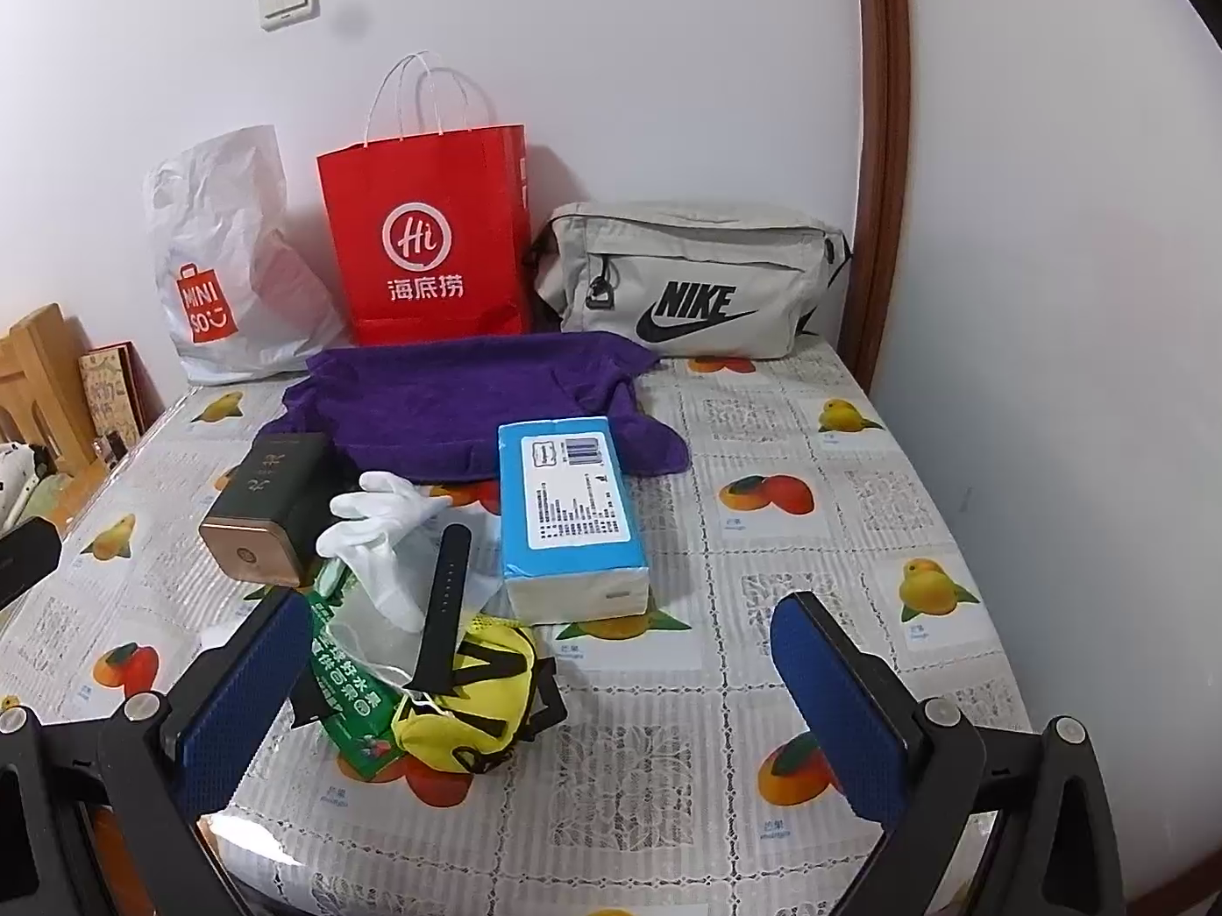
Q: If the photo is trimmed a little at a time from the top, which of the blue tissue pack or the yellow pouch gets cut off first?
A: the blue tissue pack
Q: If the gripper ignored the item closer to the image's bottom edge, which of the yellow pouch or the blue tissue pack would it pick?
A: the blue tissue pack
